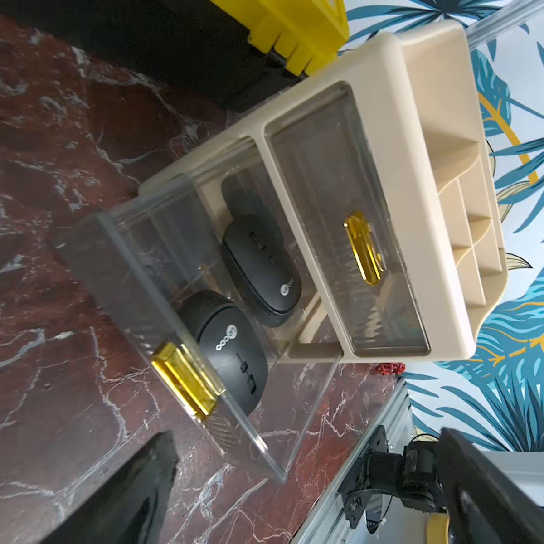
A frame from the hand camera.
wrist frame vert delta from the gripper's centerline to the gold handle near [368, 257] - up by 3 mm
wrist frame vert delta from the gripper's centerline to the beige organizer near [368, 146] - up by 68 mm
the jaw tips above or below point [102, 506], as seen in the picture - above
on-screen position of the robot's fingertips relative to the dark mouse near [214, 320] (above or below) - below
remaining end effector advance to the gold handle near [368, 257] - 124 mm
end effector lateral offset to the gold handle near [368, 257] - right by 42 mm
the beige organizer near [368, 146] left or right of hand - right
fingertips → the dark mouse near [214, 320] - 130 mm
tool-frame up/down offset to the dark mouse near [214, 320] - down by 34 mm
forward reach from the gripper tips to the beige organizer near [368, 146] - 129 mm
